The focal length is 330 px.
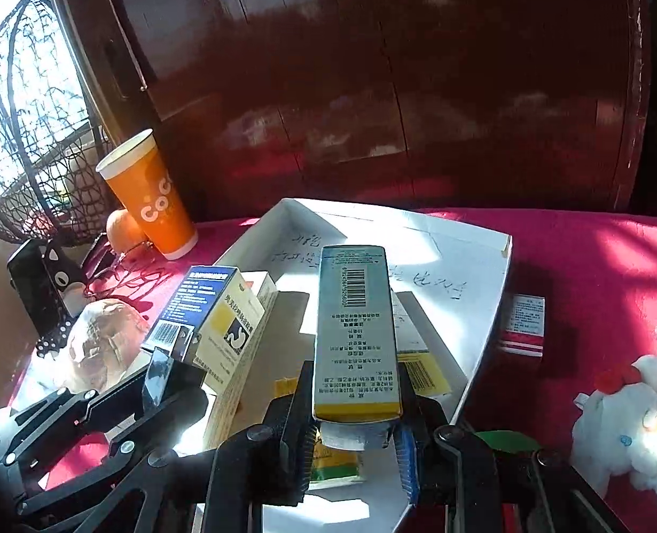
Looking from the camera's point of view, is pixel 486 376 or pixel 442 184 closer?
pixel 486 376

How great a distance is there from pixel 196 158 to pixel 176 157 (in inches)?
1.37

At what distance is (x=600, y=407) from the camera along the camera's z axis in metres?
0.127

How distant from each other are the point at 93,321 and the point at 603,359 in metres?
0.434

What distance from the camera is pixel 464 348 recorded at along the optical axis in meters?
0.218

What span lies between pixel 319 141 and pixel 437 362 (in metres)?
0.251

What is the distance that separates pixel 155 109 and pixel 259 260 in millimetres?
252

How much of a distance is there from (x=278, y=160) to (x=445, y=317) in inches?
10.03

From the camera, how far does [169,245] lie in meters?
0.406

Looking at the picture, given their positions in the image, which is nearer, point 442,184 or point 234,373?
point 234,373

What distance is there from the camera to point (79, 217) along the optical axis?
0.732m

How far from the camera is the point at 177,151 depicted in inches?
15.38

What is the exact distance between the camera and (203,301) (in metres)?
0.213

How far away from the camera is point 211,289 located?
219 millimetres

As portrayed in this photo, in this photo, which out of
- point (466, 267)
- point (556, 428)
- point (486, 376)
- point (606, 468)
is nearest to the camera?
point (606, 468)

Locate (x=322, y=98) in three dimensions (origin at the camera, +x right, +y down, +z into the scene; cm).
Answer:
(-0.9, -16.9, 30.0)

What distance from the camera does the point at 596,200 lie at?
266 mm

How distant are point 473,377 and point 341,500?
0.112m

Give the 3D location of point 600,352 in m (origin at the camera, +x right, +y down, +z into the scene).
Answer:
(0.201, 0.060, 0.175)

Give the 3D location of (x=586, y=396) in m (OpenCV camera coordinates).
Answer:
(0.164, 0.080, 0.149)

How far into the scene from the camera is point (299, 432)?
78 mm

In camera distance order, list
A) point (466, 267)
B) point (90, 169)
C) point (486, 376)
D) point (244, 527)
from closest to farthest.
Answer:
point (244, 527)
point (486, 376)
point (466, 267)
point (90, 169)

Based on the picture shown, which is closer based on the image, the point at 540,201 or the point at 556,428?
the point at 556,428
